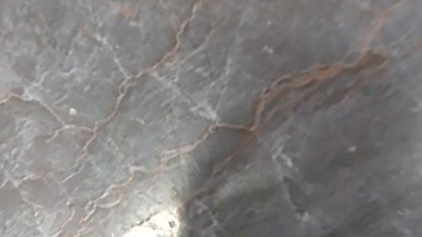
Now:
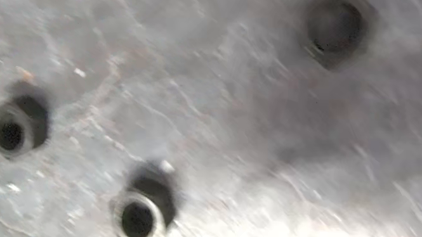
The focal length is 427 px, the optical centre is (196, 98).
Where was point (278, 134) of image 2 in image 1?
[8, 42]
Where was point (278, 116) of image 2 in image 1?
[0, 20]
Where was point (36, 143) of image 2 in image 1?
out of view
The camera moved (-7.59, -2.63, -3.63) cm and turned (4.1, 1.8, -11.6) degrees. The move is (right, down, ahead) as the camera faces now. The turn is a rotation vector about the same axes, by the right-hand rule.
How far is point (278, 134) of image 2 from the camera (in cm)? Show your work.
Match in image 1: (8, 42)
Lens distortion: small
Corrected for the turn = (8, 42) rotated by (-4.1, -1.8, 11.6) degrees = (6, 34)
Disparity in x = 6 - 278 = -272 px
Pixels from centre = 6 - 196 = -190 px
Depth = (focal length · move right - pixels from centre · move ahead) / disparity = (427 · (-7.59) - (-190) · (-3.63)) / (-272) = (-3240.93 - 689.7) / (-272) = -3930.63 / (-272) = 14.5 cm
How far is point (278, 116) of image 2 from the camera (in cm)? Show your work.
Match in image 1: (0, 20)
Lens distortion: small, but non-square pixels can throw off triangulation
Depth ≈ 14.3 cm
